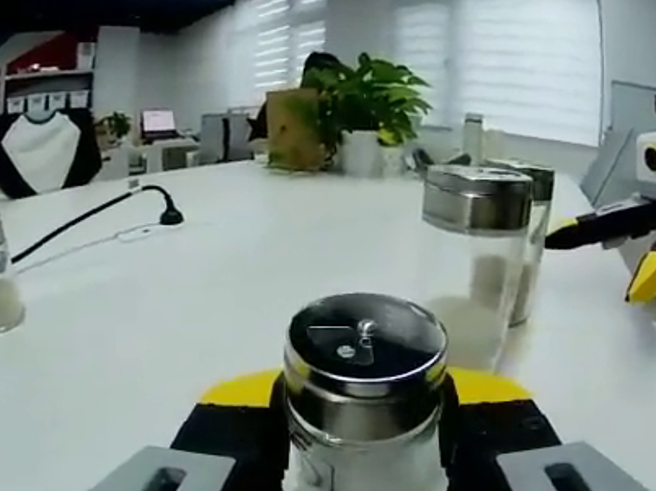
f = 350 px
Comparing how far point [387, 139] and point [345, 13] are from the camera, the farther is point [345, 13].
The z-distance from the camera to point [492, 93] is 2.01 metres.
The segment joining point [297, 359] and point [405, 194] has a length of 0.68 metres.
